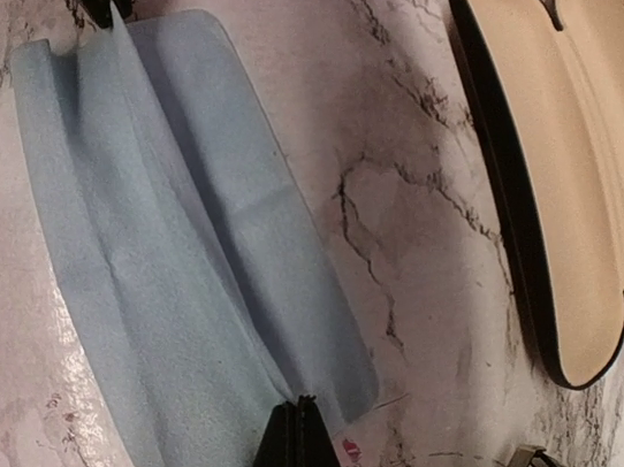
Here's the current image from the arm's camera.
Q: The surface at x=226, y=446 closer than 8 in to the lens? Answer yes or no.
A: Yes.
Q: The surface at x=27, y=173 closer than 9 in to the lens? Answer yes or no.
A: Yes.
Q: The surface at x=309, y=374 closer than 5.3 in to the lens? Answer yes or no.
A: Yes.
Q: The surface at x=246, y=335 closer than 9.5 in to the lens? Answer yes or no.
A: Yes.
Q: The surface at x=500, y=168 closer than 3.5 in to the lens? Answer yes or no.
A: No.
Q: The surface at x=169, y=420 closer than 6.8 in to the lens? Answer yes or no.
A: Yes.
